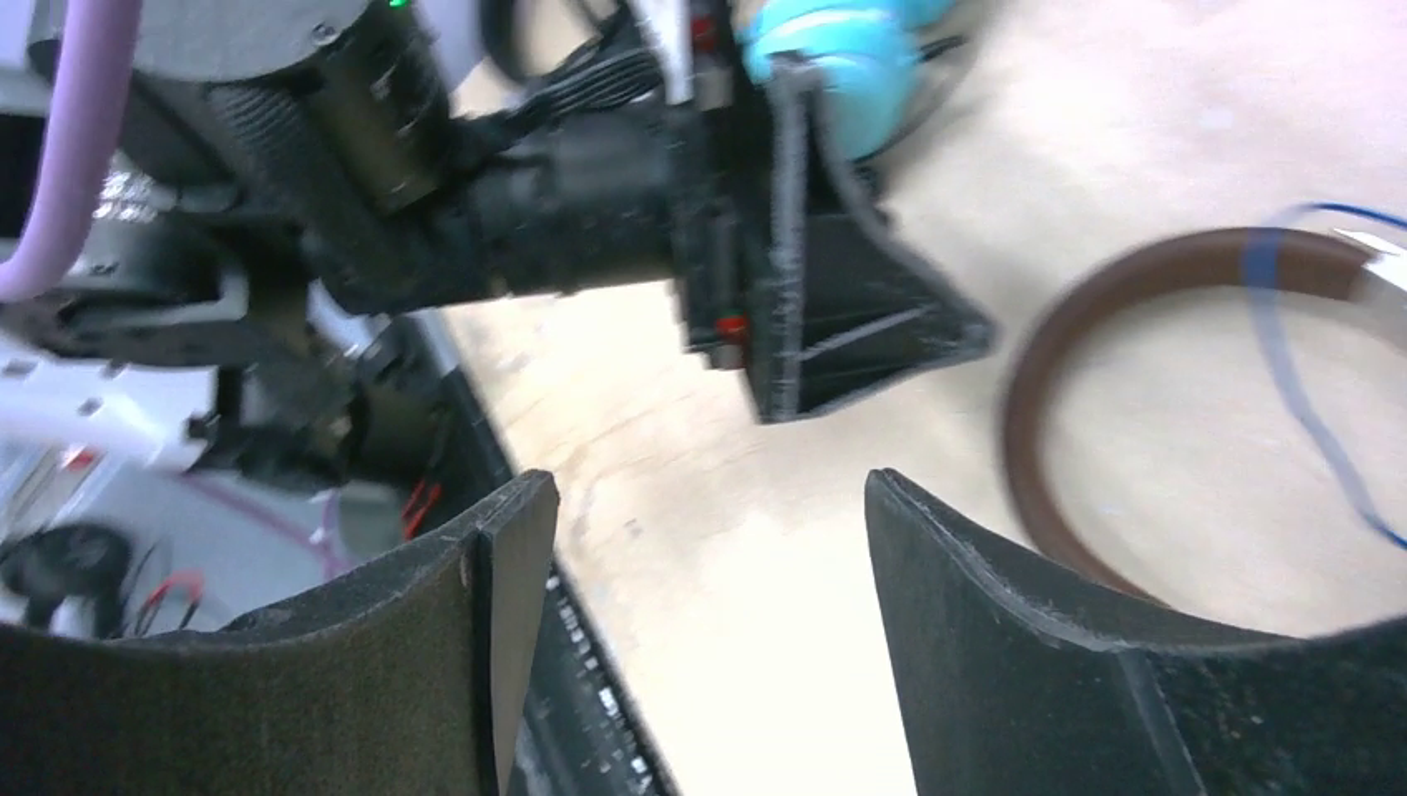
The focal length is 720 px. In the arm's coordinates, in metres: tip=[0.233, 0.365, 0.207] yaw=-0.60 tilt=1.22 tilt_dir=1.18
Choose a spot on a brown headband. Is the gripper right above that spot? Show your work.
Brown headband: pixel (1185, 264)
Where the gripper would land: (937, 547)
Offset right in the picture: about 0.108 m
Offset up in the picture: about 0.102 m
Picture right, in the arm's axes = (cos(yaw), sin(yaw)) = (cos(-0.60), sin(-0.60)) = (0.825, -0.565)
Picture up, in the arm's axes = (-sin(yaw), cos(yaw)) = (0.565, 0.825)
Move = offset right * picture right + offset up * picture up = 0.108 * (0.825, -0.565) + 0.102 * (0.565, 0.825) = (0.147, 0.023) m
Goal = tip + move = (0.233, 0.365) + (0.147, 0.023) = (0.380, 0.388) m
Distance to move = sqrt(0.147^2 + 0.023^2) = 0.149 m
Lined up (within 0.02 m)? 0.149 >= 0.02, so no
